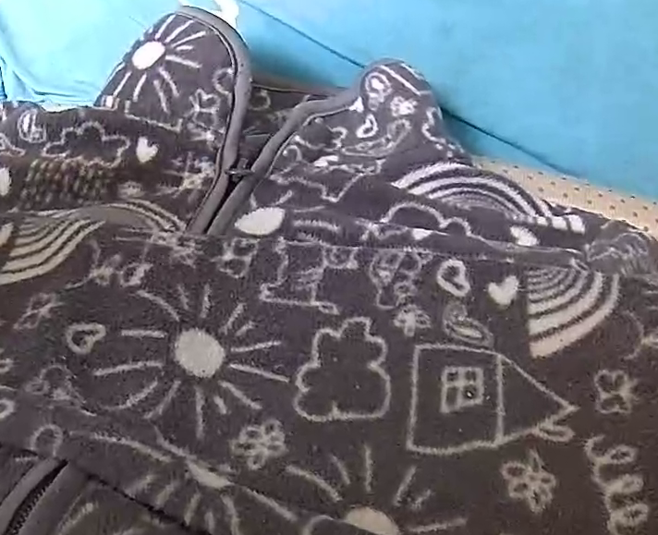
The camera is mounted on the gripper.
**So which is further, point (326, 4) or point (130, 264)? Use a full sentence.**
Between point (326, 4) and point (130, 264), the one lying at greater depth is point (326, 4).

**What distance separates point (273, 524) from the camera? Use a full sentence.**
The camera is separated from point (273, 524) by 14.9 cm.

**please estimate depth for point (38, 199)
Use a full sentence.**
From the lens, point (38, 199) is about 27.6 cm away.

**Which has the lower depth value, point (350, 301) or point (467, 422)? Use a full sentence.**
Comparing point (350, 301) and point (467, 422), the smaller distance from the camera belongs to point (467, 422).

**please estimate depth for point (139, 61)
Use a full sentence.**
The camera sees point (139, 61) at a depth of 29.9 cm.

